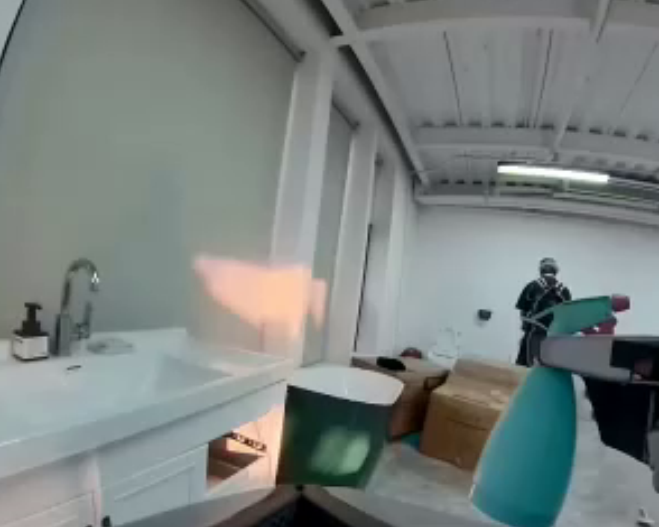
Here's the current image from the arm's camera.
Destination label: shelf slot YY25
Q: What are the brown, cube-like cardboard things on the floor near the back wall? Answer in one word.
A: Boxes
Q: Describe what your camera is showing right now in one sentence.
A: A teal spray bottle is held up in a white-walled room with a white sink, a dark green tub, cardboard boxes and a person in dark clothes in the background.
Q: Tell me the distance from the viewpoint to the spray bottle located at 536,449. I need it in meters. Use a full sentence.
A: From the lens, the spray bottle located at 536,449 is about 0.22 m away.
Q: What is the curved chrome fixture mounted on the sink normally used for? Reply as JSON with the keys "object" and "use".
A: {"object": "faucet", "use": "supplying water for washing"}
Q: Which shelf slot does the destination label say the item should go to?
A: The item should go to shelf slot YY25.
